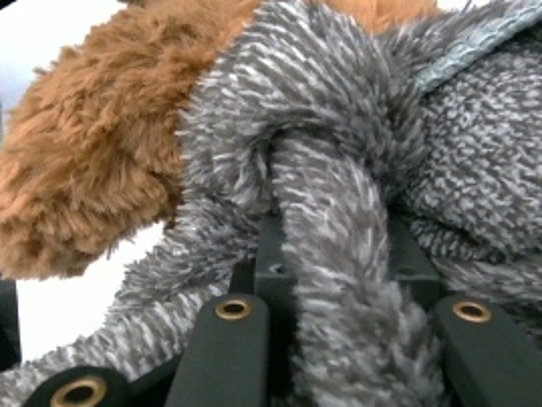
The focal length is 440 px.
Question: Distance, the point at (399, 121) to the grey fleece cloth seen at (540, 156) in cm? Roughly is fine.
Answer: 3 cm

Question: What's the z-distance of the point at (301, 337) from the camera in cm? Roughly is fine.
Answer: 7 cm

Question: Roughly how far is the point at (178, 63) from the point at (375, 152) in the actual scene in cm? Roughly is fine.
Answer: 9 cm

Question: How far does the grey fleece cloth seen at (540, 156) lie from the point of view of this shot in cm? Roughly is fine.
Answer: 9 cm

